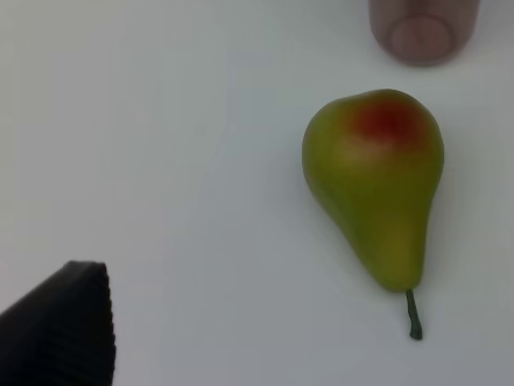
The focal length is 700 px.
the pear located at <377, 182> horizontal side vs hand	right
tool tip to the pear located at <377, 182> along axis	7.5 inches
